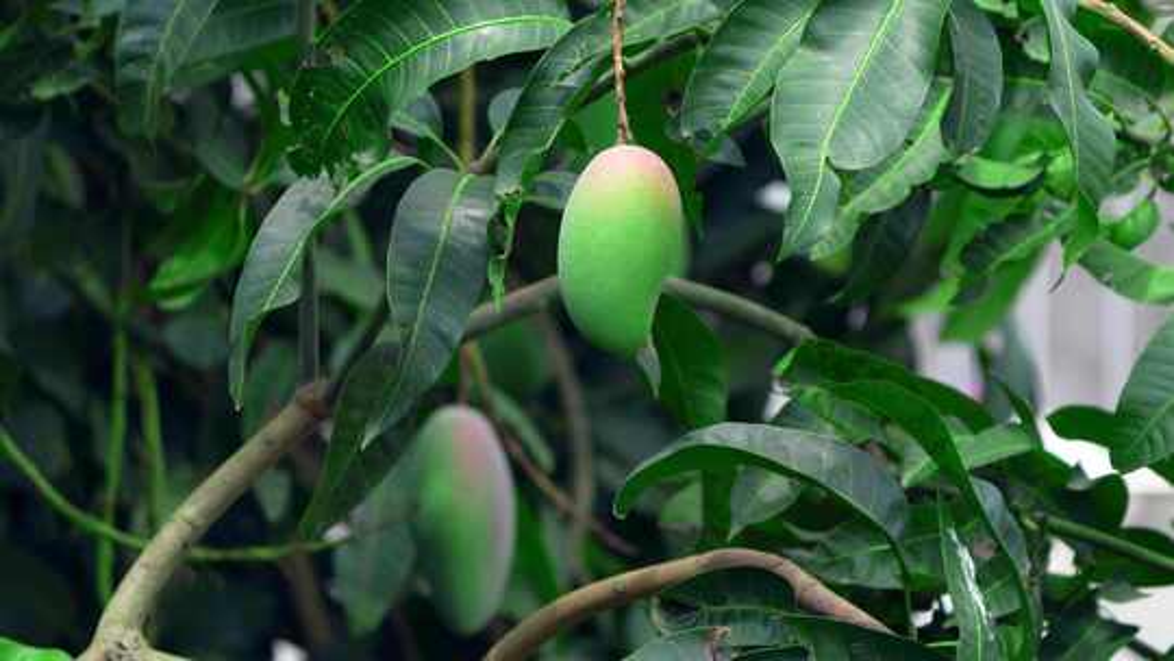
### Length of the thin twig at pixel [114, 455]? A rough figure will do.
Roughly 0.2 m.

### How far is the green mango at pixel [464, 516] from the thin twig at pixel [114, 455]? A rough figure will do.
Roughly 0.3 m.

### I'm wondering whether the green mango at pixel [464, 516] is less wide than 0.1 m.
Yes.

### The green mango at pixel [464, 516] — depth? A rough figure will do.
Roughly 2.2 m.

